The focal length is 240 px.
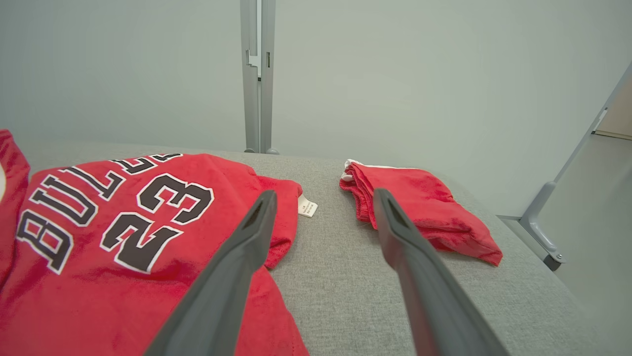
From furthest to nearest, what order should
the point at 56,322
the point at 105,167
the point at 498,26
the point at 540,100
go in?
1. the point at 540,100
2. the point at 498,26
3. the point at 105,167
4. the point at 56,322

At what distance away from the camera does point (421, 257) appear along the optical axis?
72 millimetres

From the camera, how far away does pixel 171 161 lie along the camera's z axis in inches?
10.60

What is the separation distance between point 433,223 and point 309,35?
0.541 metres

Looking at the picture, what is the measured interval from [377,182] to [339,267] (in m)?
0.115

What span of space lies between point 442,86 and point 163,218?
0.720 meters

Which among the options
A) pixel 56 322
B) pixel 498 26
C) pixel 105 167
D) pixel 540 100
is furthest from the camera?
pixel 540 100

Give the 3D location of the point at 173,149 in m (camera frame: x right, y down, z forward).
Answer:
(-0.250, -0.049, 0.429)

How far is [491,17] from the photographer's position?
57.6 cm

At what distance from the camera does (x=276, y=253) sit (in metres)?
0.223

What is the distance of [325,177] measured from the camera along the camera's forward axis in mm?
383

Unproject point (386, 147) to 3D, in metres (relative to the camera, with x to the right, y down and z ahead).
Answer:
(0.221, -0.091, 0.752)

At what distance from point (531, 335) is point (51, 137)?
1.112 meters

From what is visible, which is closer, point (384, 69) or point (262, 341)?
point (262, 341)

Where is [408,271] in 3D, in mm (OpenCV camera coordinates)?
(28, 28, 71)

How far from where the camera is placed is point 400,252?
77 mm

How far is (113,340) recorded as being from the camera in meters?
0.156

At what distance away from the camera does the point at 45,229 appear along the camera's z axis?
187 millimetres

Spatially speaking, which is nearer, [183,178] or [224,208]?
[224,208]

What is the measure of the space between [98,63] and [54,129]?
267 mm

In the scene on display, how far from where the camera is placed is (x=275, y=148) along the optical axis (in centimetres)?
74.5

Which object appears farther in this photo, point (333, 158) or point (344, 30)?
point (333, 158)

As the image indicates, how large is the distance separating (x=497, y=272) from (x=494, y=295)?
0.040 metres
